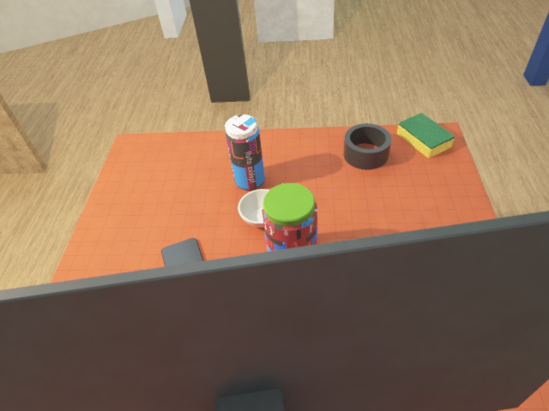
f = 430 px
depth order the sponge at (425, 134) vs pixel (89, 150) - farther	pixel (89, 150)
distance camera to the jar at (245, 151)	0.818 meters
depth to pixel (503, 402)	0.478 meters
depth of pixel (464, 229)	0.228 meters
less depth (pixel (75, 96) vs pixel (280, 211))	pixel (280, 211)
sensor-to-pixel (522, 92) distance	2.264 meters
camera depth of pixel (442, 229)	0.229 meters
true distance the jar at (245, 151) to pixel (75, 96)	2.146 meters
